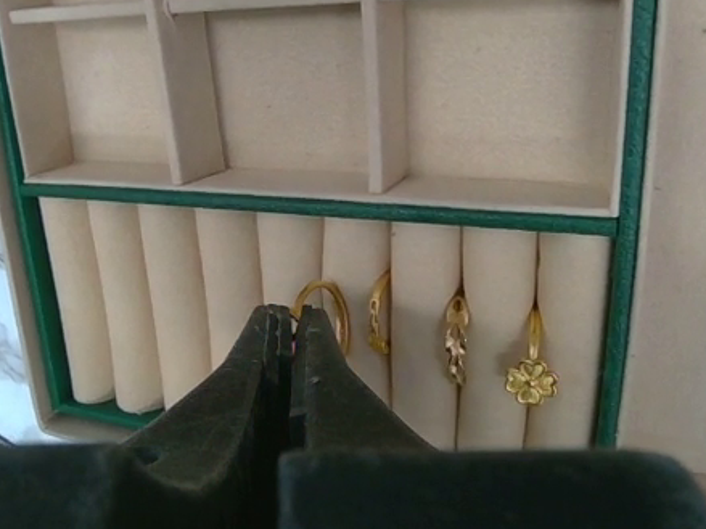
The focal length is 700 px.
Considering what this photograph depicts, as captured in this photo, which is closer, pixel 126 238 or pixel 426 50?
pixel 426 50

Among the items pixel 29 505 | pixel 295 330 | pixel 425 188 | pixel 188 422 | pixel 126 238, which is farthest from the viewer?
pixel 126 238

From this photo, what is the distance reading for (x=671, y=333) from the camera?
152 millimetres

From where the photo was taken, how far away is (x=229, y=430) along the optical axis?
82 mm

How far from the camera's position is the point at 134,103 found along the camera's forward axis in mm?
177

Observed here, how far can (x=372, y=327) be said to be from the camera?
0.155 m

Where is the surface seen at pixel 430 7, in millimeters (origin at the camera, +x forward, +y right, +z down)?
(143, 16, -53)

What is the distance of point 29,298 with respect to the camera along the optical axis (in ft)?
0.621

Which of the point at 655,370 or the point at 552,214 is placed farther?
the point at 655,370

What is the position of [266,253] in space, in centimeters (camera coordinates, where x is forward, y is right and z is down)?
(16.2, -2.0, -0.3)

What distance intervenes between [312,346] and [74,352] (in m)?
0.107

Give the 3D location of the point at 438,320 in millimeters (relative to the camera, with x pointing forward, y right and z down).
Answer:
(152, 18, 12)

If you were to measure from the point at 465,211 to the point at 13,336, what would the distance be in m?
0.222

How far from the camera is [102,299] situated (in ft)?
0.612

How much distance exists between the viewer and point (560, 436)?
15.1 cm

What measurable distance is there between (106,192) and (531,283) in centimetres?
10.2

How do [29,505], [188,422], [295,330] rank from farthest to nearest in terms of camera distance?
[295,330]
[188,422]
[29,505]

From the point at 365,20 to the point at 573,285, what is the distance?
0.066 meters

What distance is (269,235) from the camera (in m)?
0.160

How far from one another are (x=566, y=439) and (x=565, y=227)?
0.048m

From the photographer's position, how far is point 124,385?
0.192 metres

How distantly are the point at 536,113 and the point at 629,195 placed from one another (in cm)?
2.8

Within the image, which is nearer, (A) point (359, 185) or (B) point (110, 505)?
(B) point (110, 505)
